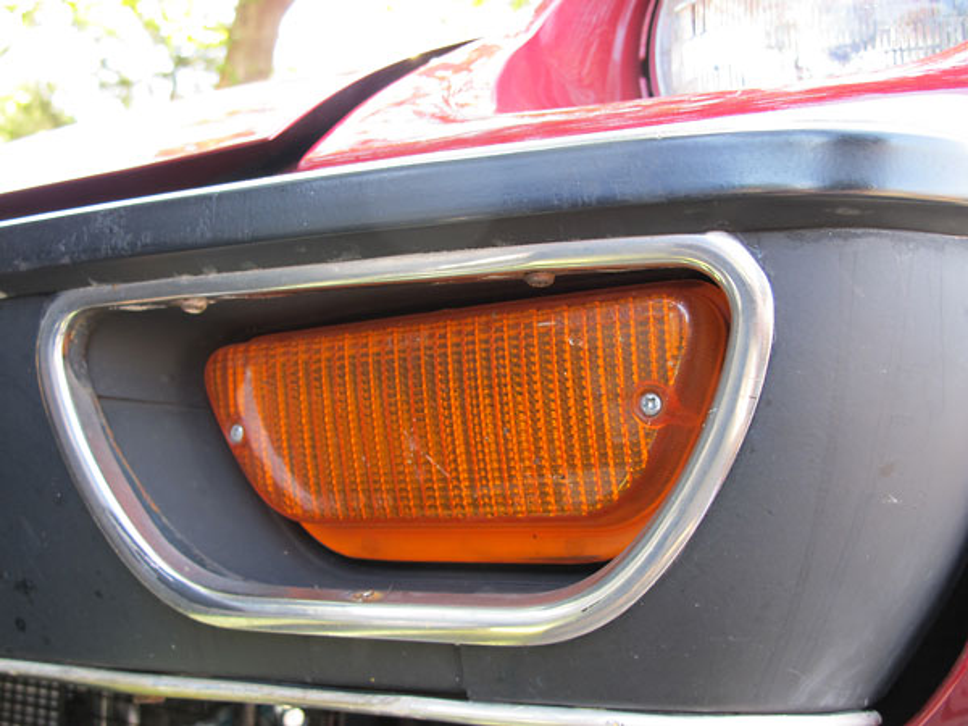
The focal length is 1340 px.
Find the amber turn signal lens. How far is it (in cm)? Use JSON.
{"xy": [476, 421], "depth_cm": 40.8}
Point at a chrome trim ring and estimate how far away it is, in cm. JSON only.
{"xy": [412, 607], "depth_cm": 39.8}
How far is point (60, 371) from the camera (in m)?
0.437
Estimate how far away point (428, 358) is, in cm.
41.4
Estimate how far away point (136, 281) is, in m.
0.423
